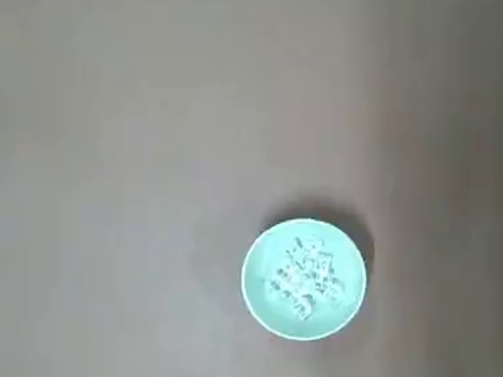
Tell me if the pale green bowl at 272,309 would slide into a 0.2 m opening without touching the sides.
Yes.
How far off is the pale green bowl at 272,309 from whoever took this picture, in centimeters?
59.4 cm.
